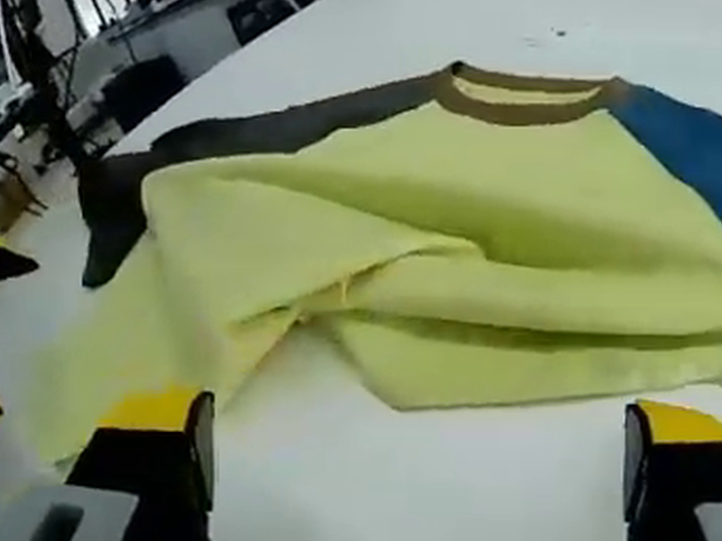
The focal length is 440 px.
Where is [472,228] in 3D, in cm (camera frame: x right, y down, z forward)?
(4.7, -1.7, 18.5)

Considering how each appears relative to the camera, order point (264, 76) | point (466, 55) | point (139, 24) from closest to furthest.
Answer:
point (466, 55)
point (264, 76)
point (139, 24)

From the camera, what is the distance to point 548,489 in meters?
0.116

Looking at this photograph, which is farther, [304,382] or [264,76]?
[264,76]

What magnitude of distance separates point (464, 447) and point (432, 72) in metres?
0.279

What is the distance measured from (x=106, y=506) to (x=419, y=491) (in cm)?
9.6

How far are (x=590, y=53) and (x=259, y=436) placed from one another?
34.1 cm

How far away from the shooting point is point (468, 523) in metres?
0.118

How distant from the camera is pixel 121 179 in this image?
11.87 inches

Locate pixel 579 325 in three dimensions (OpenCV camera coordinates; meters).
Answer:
(0.077, 0.022, 0.144)

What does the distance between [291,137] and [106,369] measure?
0.205 m

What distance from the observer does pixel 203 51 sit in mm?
1938

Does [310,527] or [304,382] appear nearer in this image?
[310,527]

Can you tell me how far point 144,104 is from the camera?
2.244 meters

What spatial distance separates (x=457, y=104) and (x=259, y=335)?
0.198 m

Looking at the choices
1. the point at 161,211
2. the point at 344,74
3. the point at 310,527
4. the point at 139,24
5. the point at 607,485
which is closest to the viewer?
the point at 607,485

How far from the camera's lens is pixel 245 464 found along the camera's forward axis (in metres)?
0.156

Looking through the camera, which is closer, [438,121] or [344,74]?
[438,121]

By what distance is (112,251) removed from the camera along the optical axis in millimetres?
289

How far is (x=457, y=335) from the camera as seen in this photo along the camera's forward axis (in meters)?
0.164

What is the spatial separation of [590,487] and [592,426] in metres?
0.021

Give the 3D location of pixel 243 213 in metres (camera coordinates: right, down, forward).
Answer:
(-0.059, -0.027, 0.216)

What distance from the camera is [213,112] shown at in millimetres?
432
